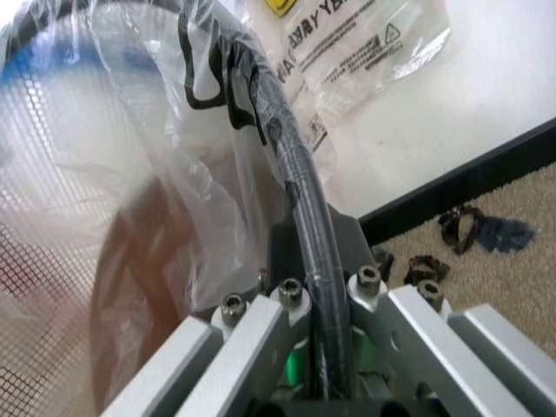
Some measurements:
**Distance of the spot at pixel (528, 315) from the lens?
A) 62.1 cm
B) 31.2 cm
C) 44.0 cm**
B) 31.2 cm

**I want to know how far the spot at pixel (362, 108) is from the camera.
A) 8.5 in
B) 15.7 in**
B) 15.7 in

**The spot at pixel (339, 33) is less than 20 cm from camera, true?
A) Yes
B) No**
B) No

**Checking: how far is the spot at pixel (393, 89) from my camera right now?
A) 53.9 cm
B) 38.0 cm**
B) 38.0 cm

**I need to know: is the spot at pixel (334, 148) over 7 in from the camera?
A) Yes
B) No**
A) Yes

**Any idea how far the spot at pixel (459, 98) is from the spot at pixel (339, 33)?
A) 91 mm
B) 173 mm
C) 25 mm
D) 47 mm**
B) 173 mm

